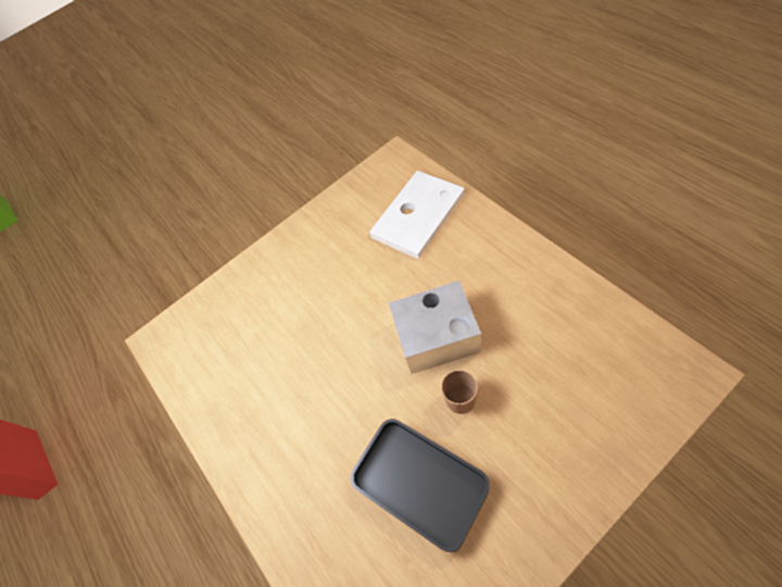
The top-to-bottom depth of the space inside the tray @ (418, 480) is 23 millimetres.
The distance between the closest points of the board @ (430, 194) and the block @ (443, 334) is 113 millimetres.
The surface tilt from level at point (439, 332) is 0 deg.
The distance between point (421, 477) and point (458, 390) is 146 millimetres.
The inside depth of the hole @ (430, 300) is 44 millimetres.
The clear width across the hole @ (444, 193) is 21 millimetres.
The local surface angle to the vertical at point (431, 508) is 90 deg.
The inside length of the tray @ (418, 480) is 174 millimetres.
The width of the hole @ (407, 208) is 31 millimetres.
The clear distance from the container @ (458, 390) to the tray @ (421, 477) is 58 millimetres.
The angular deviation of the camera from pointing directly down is 31 deg.
